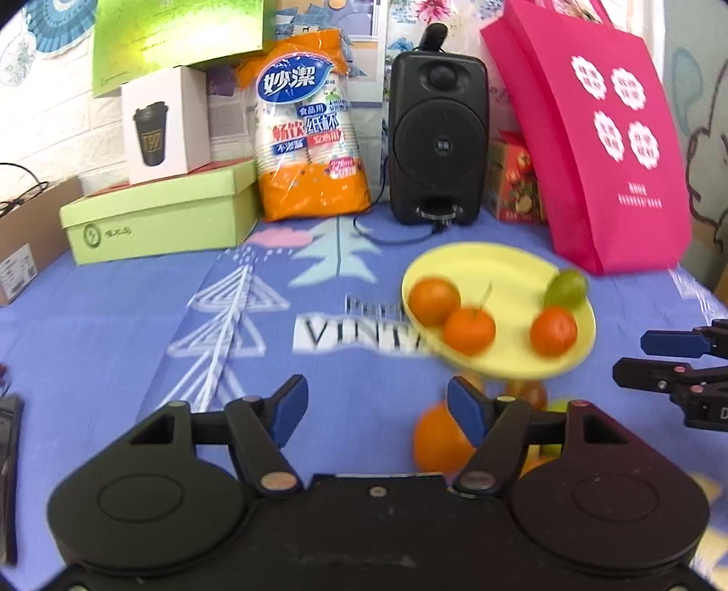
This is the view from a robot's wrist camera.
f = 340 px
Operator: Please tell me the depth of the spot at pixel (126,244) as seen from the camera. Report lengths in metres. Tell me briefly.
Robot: The camera is separated from the spot at pixel (126,244) by 0.351m.
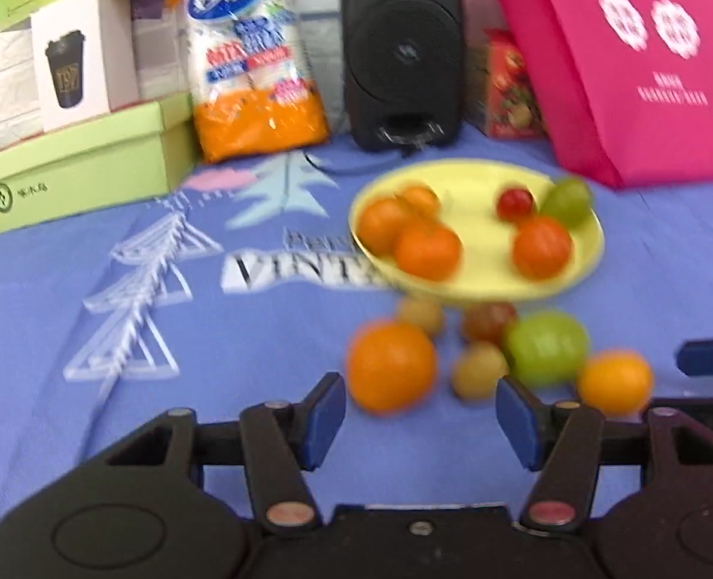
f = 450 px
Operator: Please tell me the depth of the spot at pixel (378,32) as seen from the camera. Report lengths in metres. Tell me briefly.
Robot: The camera is separated from the spot at pixel (378,32) by 0.391m.
